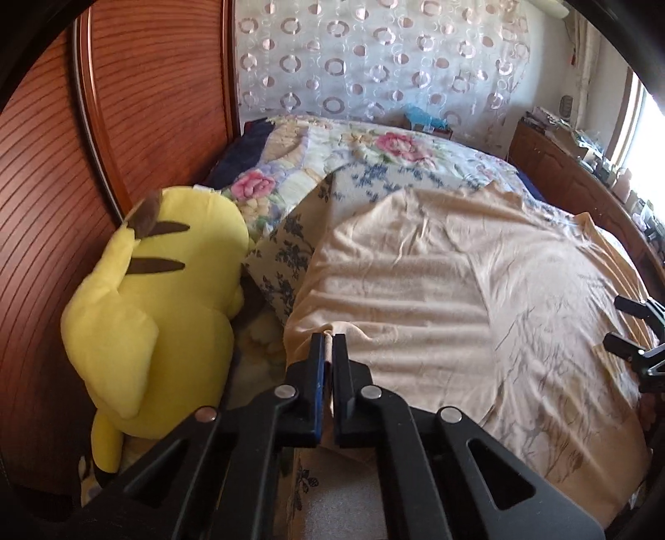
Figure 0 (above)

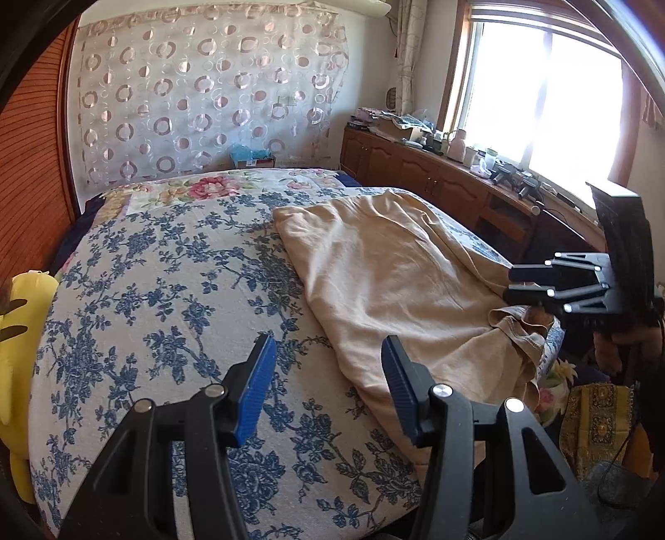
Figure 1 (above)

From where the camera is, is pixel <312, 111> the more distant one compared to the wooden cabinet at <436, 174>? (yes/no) Yes
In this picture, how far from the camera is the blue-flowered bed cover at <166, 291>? Around 22.1cm
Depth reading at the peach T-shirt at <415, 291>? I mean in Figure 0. Around 17.4cm
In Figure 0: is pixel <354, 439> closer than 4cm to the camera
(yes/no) No
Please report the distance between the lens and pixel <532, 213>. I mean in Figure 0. Around 26.0cm
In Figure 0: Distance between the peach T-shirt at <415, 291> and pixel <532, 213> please Around 24.9cm
